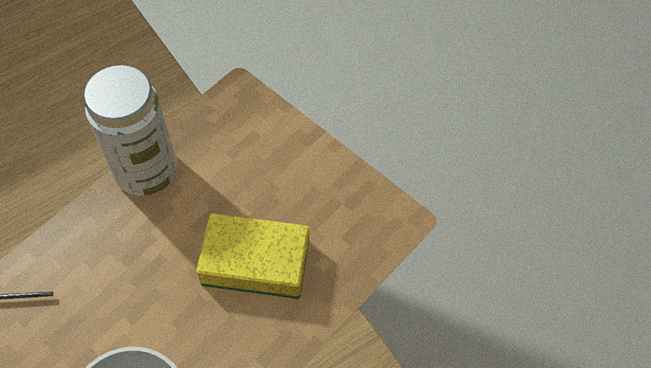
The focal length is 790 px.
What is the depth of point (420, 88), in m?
1.805
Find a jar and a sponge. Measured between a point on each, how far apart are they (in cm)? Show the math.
Jar: at (130, 129), depth ≈ 67.4 cm
Sponge: at (253, 255), depth ≈ 70.9 cm
Offset in the image plane ≈ 15.0 cm
Depth offset = 70.9 - 67.4 = 3.5 cm
Distance = √(offset in the image plane² + depth offset²) = √(15.0² + 3.5²) = 15.4 cm
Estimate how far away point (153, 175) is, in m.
0.743
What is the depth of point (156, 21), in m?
1.891
